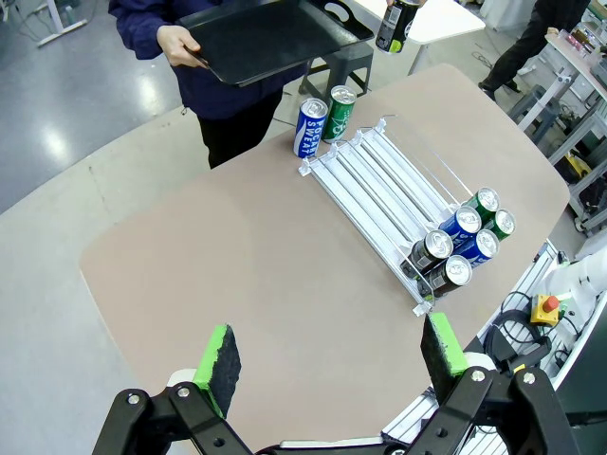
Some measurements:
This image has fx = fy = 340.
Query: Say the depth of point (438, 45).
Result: 99.6 inches
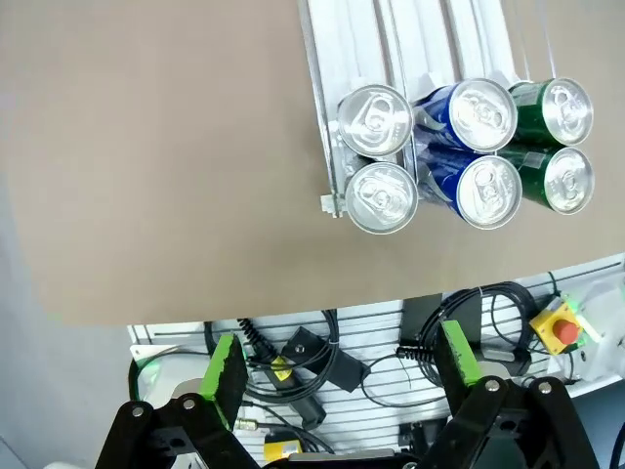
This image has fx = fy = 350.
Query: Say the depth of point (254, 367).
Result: 23.2 inches
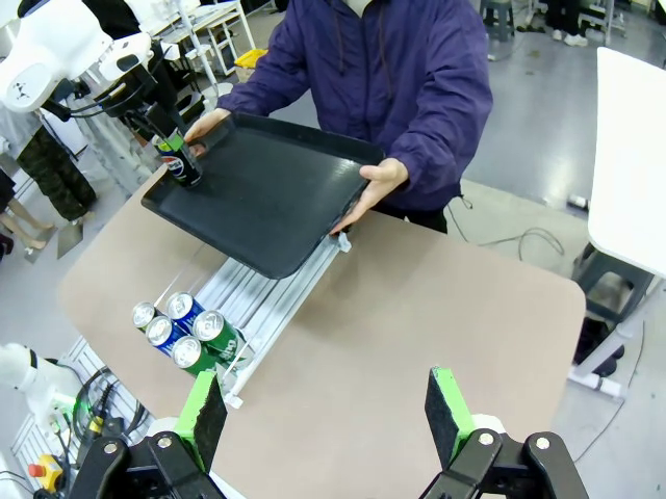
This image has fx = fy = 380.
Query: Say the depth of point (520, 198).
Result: 72.1 inches
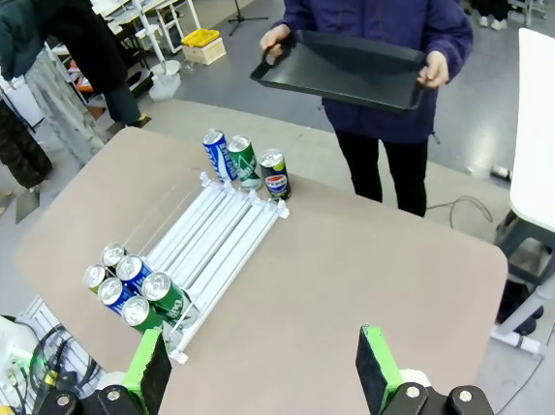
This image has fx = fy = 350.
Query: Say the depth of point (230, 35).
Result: 135.9 inches
